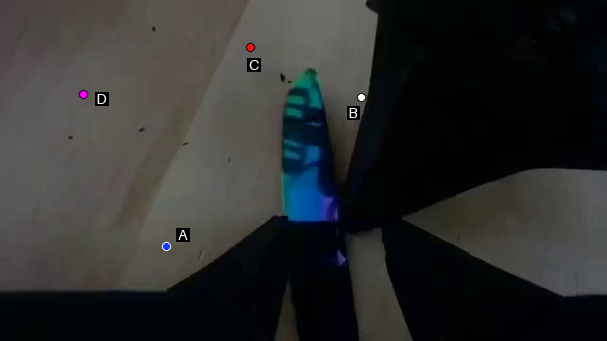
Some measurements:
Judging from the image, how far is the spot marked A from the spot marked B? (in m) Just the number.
0.085
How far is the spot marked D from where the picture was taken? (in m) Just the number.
0.097
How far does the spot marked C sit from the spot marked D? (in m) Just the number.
0.057
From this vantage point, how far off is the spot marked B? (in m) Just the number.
0.118
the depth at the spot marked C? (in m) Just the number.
0.114
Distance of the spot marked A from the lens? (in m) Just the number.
0.089
